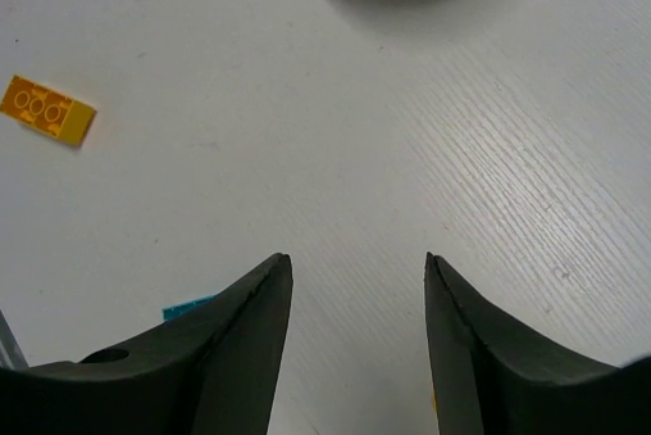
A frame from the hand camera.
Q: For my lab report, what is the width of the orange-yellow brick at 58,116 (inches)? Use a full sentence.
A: Edge to edge, the orange-yellow brick at 58,116 spans 1.3 inches.
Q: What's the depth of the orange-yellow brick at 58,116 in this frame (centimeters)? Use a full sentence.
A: From the lens, the orange-yellow brick at 58,116 is about 36.5 centimeters away.
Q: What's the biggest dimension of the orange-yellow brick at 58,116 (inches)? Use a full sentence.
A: Measured along its longest side, the orange-yellow brick at 58,116 is about 2.7 inches.
